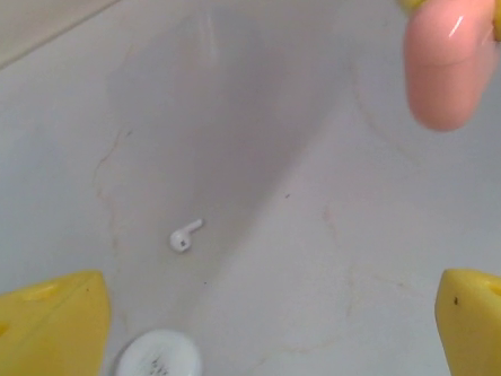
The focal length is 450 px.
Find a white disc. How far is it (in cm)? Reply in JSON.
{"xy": [159, 367], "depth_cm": 25.1}
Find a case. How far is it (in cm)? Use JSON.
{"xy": [451, 61], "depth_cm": 12.9}
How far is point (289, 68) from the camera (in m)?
0.515
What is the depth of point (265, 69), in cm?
51.5
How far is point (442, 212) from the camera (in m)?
0.350
